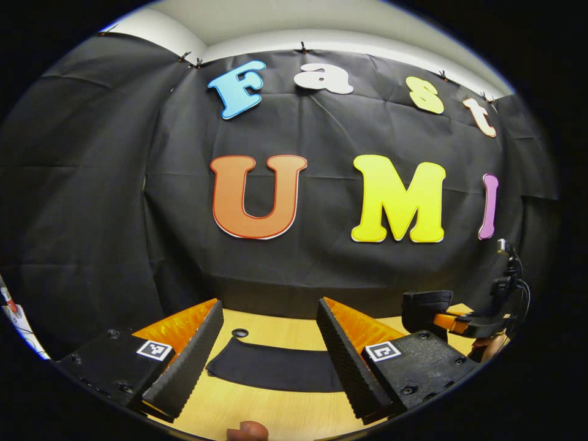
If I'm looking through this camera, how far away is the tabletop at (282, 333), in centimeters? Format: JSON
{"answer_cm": 52.8}

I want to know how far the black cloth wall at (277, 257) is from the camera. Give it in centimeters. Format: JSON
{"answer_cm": 56.4}

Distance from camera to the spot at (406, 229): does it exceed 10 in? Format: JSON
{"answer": true}

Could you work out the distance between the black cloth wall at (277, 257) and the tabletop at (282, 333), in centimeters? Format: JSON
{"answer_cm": 28.7}

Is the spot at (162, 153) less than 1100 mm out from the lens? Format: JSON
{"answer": true}

